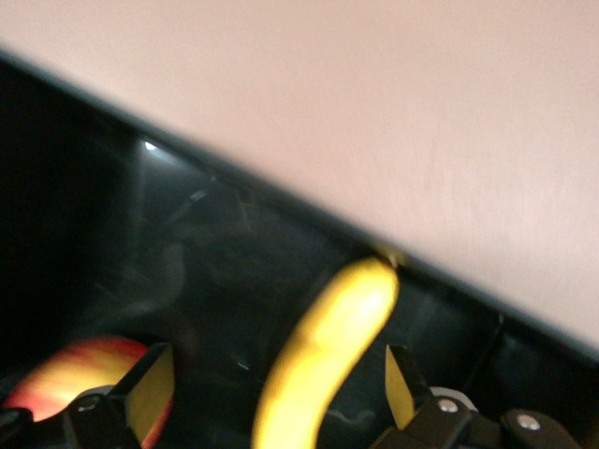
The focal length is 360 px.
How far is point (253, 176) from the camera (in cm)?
23.9
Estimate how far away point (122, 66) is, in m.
0.232
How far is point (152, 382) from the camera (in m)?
0.130
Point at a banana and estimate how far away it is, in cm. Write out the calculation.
Position in the image: (350, 312)
Endpoints: (289, 339), (348, 372)
Apparent size = sqrt((348 - 289)**2 + (372 - 339)**2) = 68 px
Actual size ~ 4.1 cm
Distance from the camera = focal length * actual size / apparent size = 360 * 4.1 / 68 = 21.7 cm
